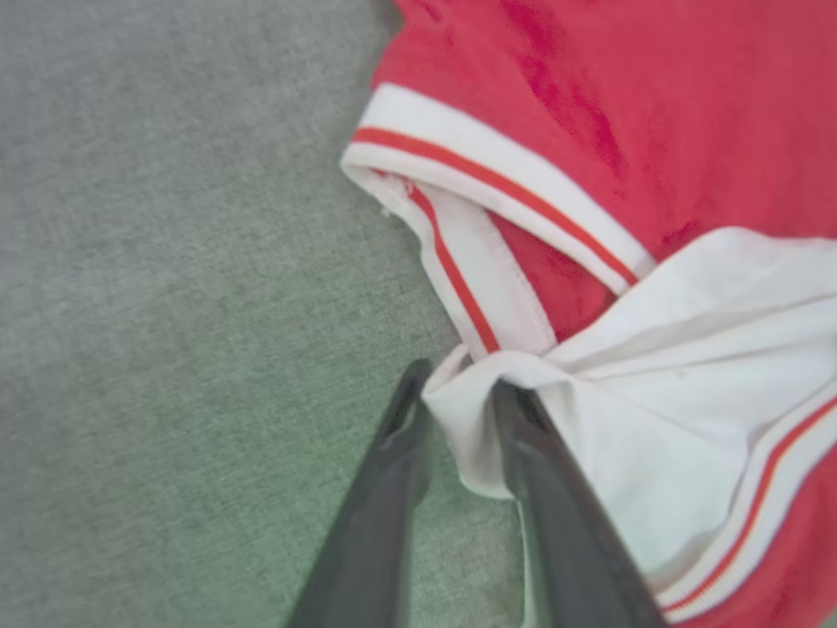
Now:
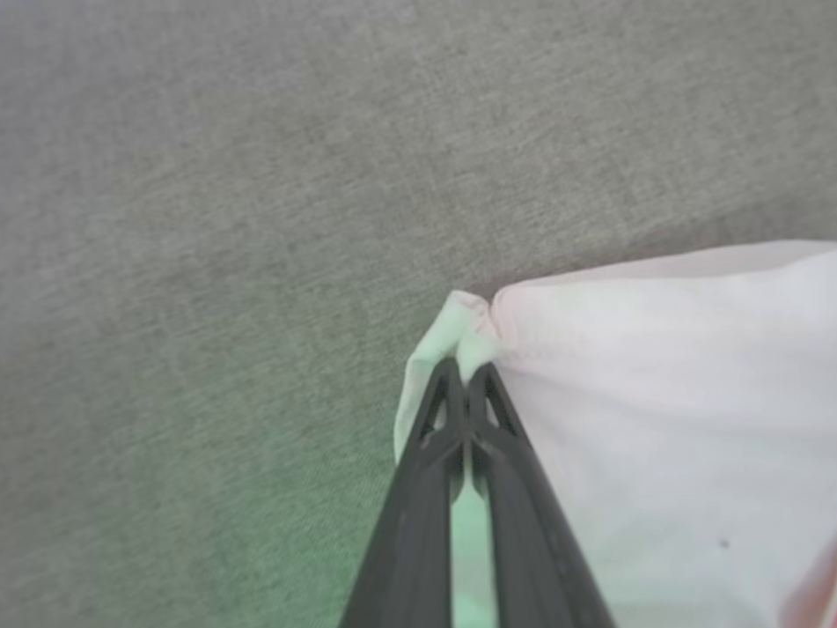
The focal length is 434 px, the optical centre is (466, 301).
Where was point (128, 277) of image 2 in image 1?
out of view
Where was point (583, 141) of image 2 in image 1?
out of view
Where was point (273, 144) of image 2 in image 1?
out of view
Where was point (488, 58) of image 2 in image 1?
out of view
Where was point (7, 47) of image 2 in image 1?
out of view
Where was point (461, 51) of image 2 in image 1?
out of view
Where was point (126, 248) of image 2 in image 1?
out of view
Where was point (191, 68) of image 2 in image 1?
out of view
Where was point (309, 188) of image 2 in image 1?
out of view
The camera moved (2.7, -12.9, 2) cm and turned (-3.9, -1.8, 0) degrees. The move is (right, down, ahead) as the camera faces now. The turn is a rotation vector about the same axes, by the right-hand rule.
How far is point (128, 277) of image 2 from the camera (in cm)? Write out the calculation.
Same point in image 1: out of view, so can't triangulate
Depth by eye ≈ 11.0 cm
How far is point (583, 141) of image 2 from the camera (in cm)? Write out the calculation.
Same point in image 1: out of view, so can't triangulate
Depth by eye ≈ 11.9 cm
